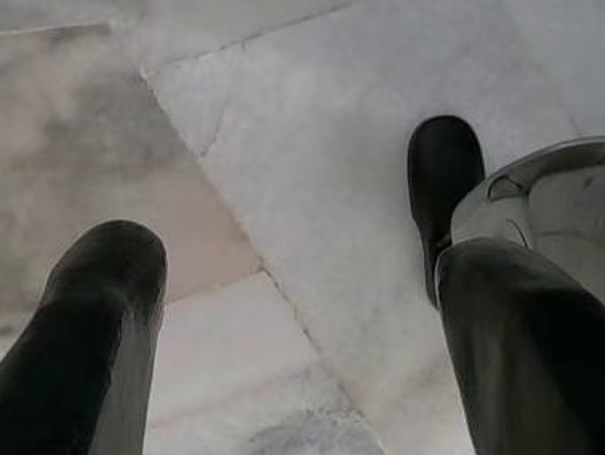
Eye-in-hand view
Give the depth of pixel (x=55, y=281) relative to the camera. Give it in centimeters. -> The camera sees pixel (x=55, y=281) at a depth of 7.9cm.
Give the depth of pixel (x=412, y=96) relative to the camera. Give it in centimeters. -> The camera sees pixel (x=412, y=96) at a depth of 62.5cm.
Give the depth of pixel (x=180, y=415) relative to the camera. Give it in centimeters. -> The camera sees pixel (x=180, y=415) at a depth of 68.9cm.
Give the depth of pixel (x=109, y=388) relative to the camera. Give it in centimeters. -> The camera sees pixel (x=109, y=388) at a depth of 6.3cm.
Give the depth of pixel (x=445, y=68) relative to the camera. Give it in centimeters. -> The camera sees pixel (x=445, y=68) at a depth of 62.1cm.
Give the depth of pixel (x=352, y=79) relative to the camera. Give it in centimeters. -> The camera sees pixel (x=352, y=79) at a depth of 62.6cm.
